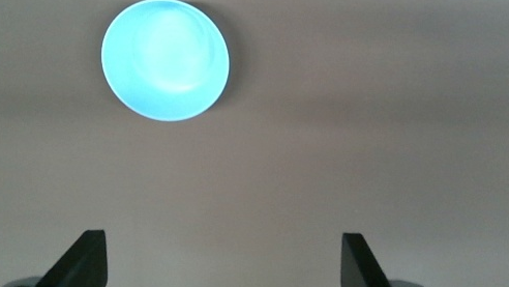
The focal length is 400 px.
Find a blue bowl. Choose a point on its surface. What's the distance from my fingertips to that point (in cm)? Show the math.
Where the fingertips would meet: at (227, 241), depth ≈ 16.4 cm
Blue bowl: at (166, 60), depth ≈ 41.9 cm
Ahead = object depth − fingertip depth = 41.9 − 16.4 = 25.5 cm
Right of the fingertips ≈ -8.1 cm
Down from the fingertips ≈ -9.7 cm
Total distance = √(ahead² + right² + down²) = √(25.5² + (-8.1)² + (-9.7)²) = 28.5 cm
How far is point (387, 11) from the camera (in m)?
0.405
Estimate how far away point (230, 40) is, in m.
0.414
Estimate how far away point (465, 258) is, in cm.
52.3
